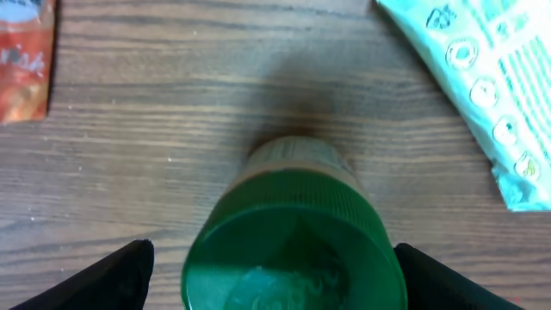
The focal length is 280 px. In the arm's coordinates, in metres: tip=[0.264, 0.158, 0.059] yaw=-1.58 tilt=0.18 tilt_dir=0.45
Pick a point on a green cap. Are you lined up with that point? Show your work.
Green cap: at (293, 250)
Where the gripper would land: (272, 256)
Error right in the image ≈ 0.007 m
Error up in the image ≈ 0.016 m
Image right, in the arm's axes = (cos(yaw), sin(yaw)) = (cos(-1.58), sin(-1.58)) = (-0.009, -1.000)
Image up, in the arm's axes = (-sin(yaw), cos(yaw)) = (1.000, -0.009)
Move = error right * image right + error up * image up = 0.007 * (-0.009, -1.000) + 0.016 * (1.000, -0.009) = (0.016, -0.007) m
New position = tip + move = (0.264, 0.158) + (0.016, -0.007) = (0.280, 0.151) m
Length of the move = sqrt(0.016^2 + (-0.007)^2) = 0.017 m
Lined up (within 0.02 m)? 0.017 < 0.02, so yes
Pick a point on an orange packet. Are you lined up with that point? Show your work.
Orange packet: at (25, 59)
Where the gripper would land: (272, 256)
Error right in the image ≈ -0.130 m
Error up in the image ≈ 0.068 m
Image right, in the arm's axes = (cos(yaw), sin(yaw)) = (cos(-1.58), sin(-1.58)) = (-0.009, -1.000)
Image up, in the arm's axes = (-sin(yaw), cos(yaw)) = (1.000, -0.009)
Move = error right * image right + error up * image up = -0.130 * (-0.009, -1.000) + 0.068 * (1.000, -0.009) = (0.069, 0.129) m
New position = tip + move = (0.264, 0.158) + (0.069, 0.129) = (0.333, 0.287) m
Length of the move = sqrt(0.069^2 + 0.129^2) = 0.146 m
Lined up (within 0.02 m)? 0.146 >= 0.02, so no
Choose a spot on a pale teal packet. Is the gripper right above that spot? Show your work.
Pale teal packet: at (482, 86)
Where the gripper would land: (272, 256)
Error right in the image ≈ 0.082 m
Error up in the image ≈ 0.056 m
Image right, in the arm's axes = (cos(yaw), sin(yaw)) = (cos(-1.58), sin(-1.58)) = (-0.009, -1.000)
Image up, in the arm's axes = (-sin(yaw), cos(yaw)) = (1.000, -0.009)
Move = error right * image right + error up * image up = 0.082 * (-0.009, -1.000) + 0.056 * (1.000, -0.009) = (0.055, -0.083) m
New position = tip + move = (0.264, 0.158) + (0.055, -0.083) = (0.319, 0.075) m
Length of the move = sqrt(0.055^2 + (-0.083)^2) = 0.100 m
Lined up (within 0.02 m)? 0.100 >= 0.02, so no
